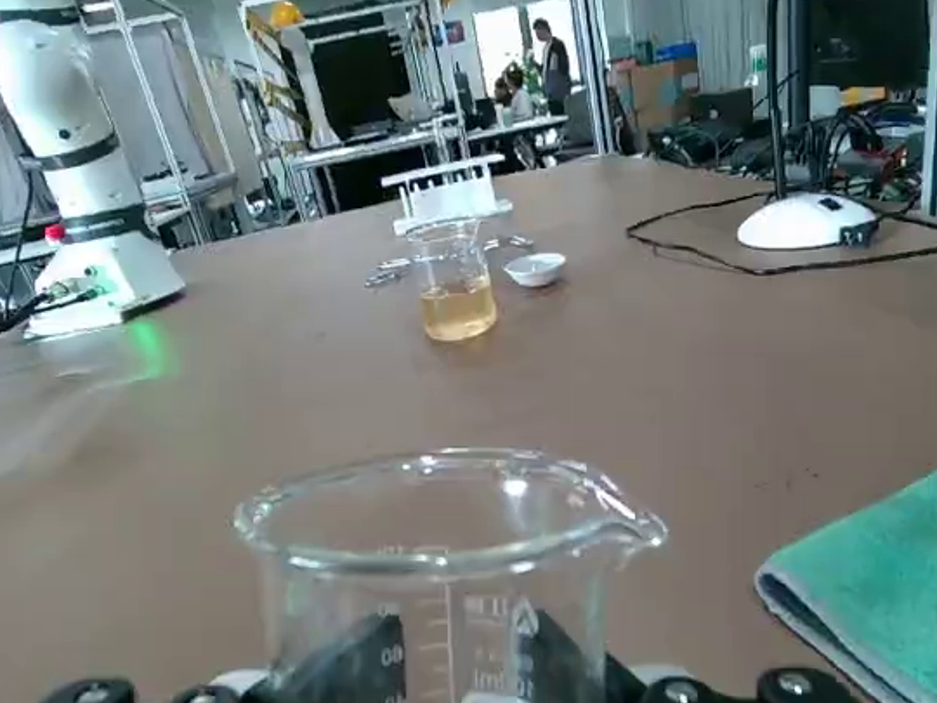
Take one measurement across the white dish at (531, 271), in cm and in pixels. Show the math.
True size ≈ 6.2 cm
Edges: (505, 270), (563, 270)
Size in pixels = 563 - 505 = 58 px
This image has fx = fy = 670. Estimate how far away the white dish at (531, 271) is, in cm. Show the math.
Depth = focal length * true size / size in pixels = 670 * 6.2 / 58 = 71.6 cm
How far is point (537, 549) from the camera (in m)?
0.112
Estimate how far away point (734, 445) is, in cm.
37.8
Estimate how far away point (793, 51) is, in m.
1.284
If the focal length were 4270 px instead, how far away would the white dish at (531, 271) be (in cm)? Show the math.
Depth = focal length * true size / size in pixels = 4270 * 6.2 / 58 = 456.4 cm
